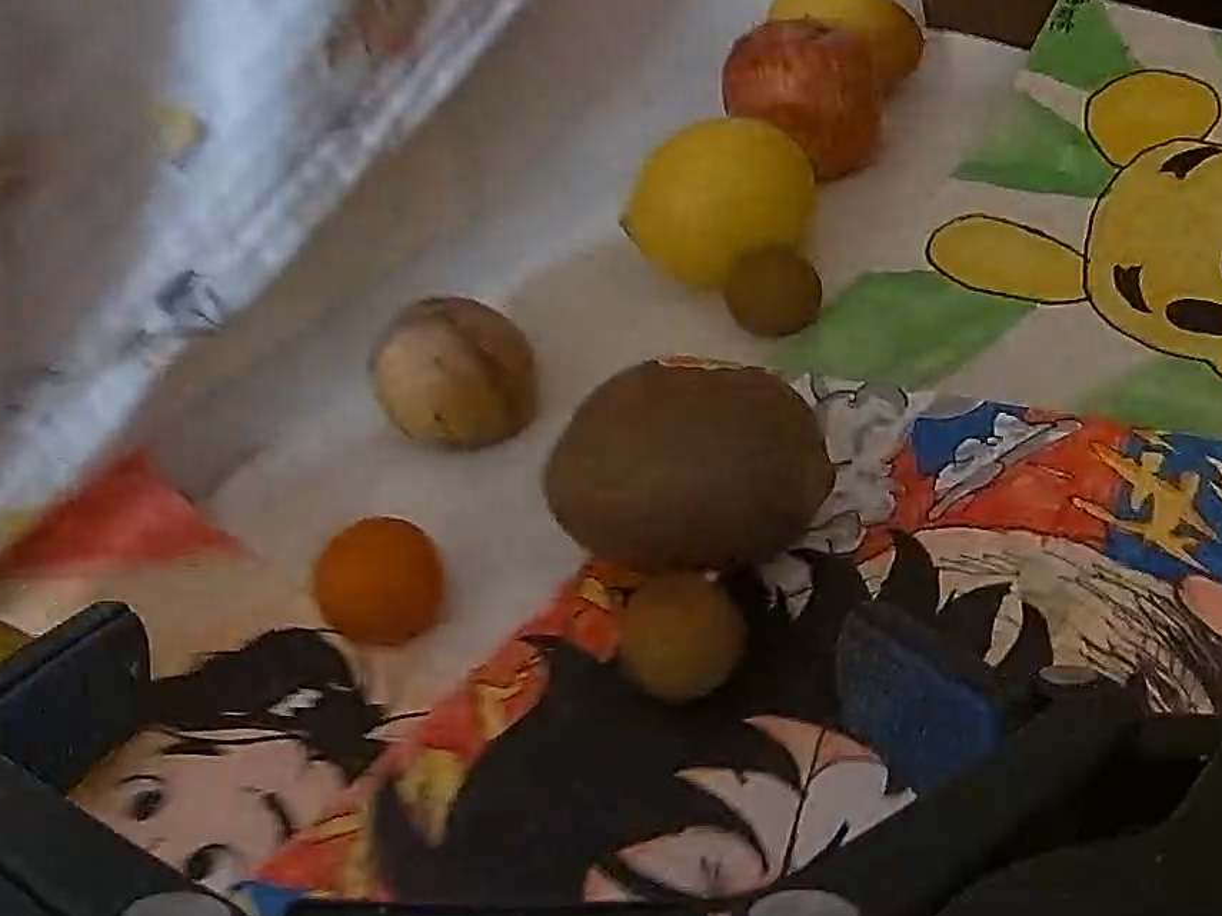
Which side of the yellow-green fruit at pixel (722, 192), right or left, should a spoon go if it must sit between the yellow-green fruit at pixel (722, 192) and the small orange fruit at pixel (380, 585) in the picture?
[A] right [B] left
B
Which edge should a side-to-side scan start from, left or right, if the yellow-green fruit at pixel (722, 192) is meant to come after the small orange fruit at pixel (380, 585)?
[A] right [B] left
B
